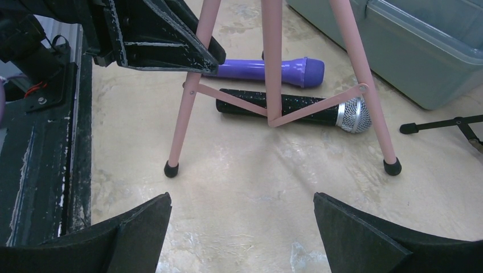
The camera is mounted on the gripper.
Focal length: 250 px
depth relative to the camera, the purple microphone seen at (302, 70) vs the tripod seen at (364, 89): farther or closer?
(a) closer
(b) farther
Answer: (b)
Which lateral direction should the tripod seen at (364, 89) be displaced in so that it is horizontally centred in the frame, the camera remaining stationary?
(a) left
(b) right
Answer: (a)
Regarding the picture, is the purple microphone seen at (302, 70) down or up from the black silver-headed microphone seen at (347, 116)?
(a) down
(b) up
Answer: (b)
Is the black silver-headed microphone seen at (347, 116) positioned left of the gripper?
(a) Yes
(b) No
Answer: (b)
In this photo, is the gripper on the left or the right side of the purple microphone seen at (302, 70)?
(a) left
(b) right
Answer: (a)
